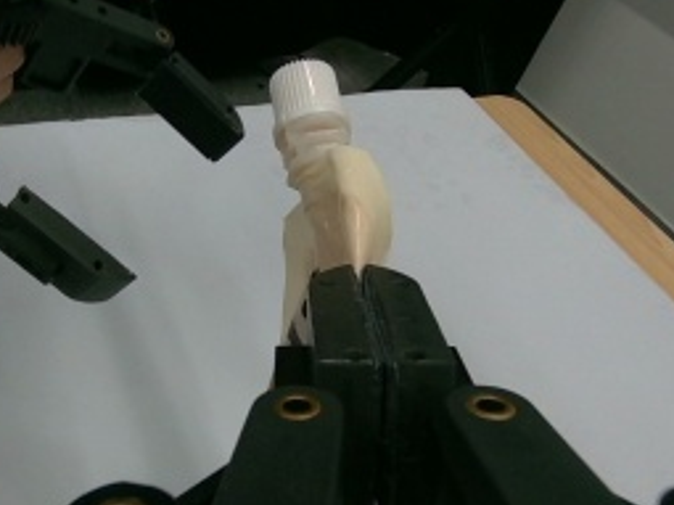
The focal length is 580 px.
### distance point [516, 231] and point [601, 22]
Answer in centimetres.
126.7

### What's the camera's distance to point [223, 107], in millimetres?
232

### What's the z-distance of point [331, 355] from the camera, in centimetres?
7.7

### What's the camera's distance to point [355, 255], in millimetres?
113

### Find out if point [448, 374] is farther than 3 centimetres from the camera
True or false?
True

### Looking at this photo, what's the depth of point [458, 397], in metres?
0.072

